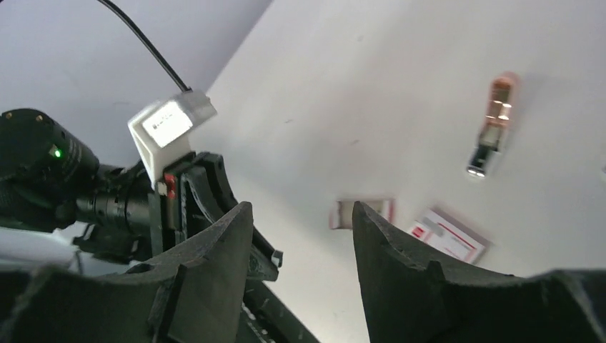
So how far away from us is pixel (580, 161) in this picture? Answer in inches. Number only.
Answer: 11.2
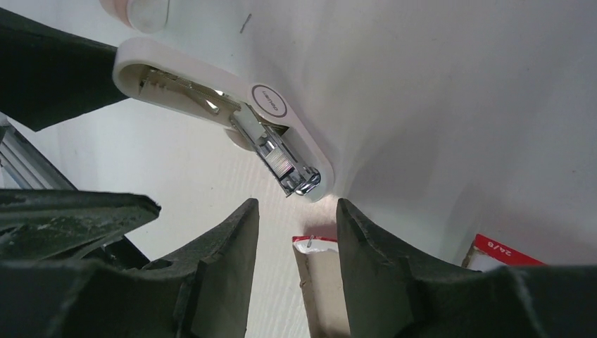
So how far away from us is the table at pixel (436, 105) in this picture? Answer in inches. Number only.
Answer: 4.8
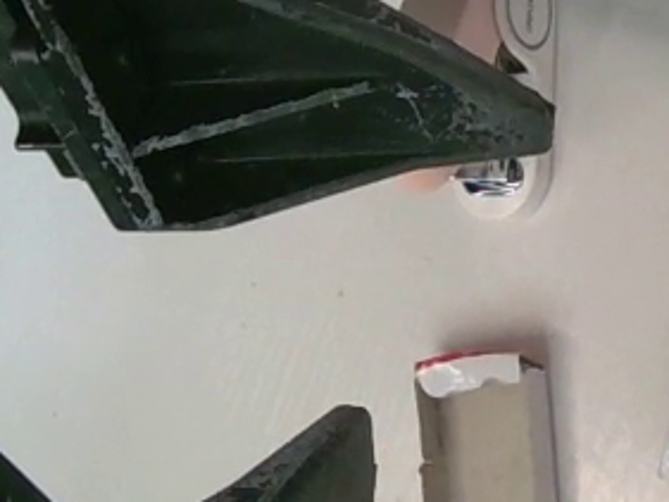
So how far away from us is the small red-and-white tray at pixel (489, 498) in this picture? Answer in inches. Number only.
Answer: 10.8
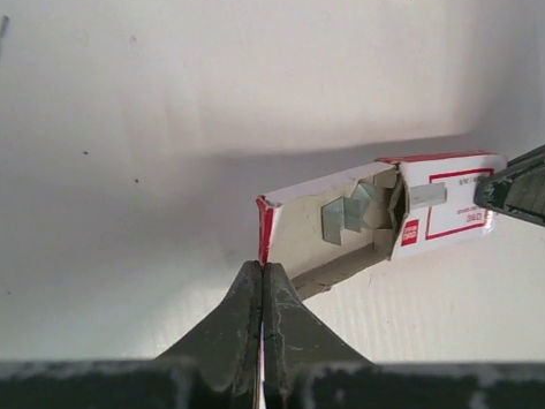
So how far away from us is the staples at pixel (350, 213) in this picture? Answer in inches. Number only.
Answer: 7.1
